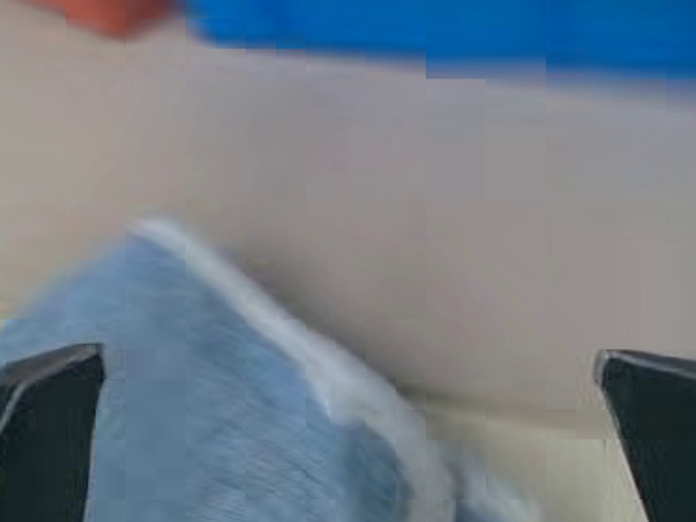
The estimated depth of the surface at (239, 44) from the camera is 33.8 centimeters.
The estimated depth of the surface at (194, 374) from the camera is 19.4 centimeters.
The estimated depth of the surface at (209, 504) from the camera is 17.0 centimeters.
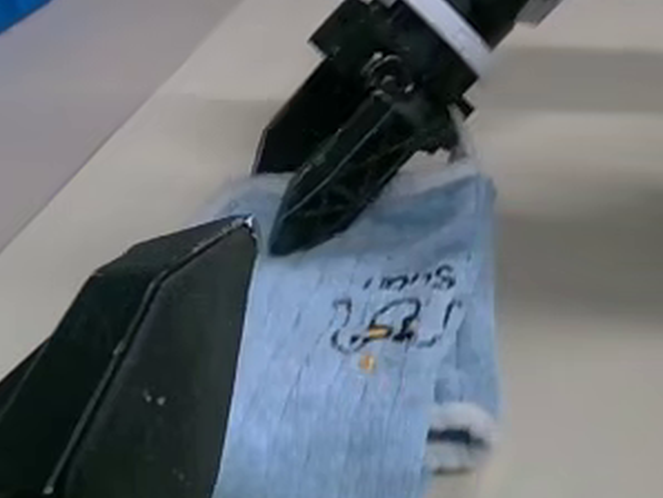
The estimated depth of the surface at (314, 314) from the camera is 32.1 centimeters.
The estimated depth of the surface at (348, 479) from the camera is 27.4 centimeters.
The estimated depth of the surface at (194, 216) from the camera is 41.2 centimeters.
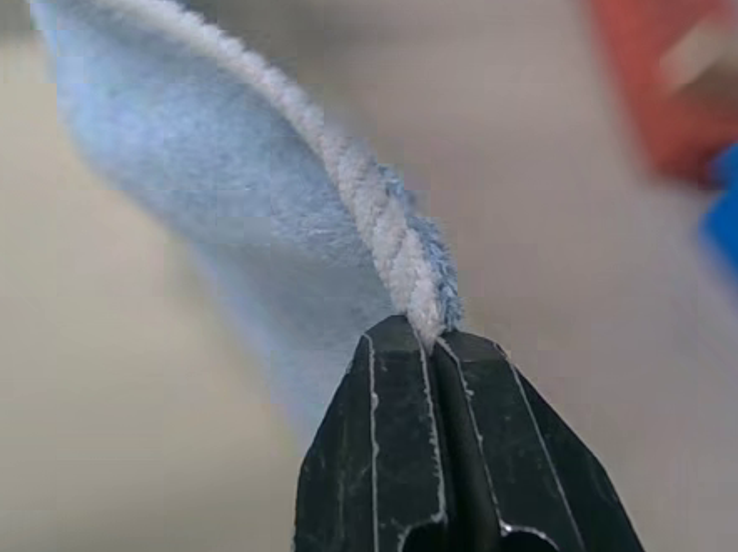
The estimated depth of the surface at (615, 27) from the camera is 44.9 centimeters.
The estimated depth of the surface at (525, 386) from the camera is 7.4 centimeters.
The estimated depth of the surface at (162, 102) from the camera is 12.4 centimeters.
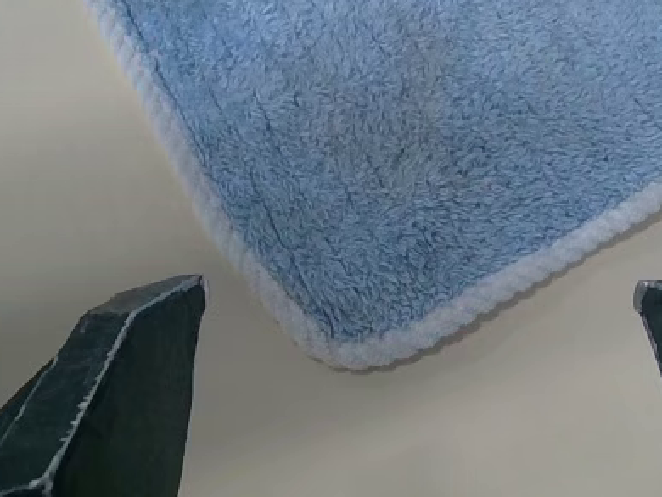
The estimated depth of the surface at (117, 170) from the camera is 20.0 centimeters.
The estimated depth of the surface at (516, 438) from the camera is 17.8 centimeters.
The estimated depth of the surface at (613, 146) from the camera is 21.0 centimeters.
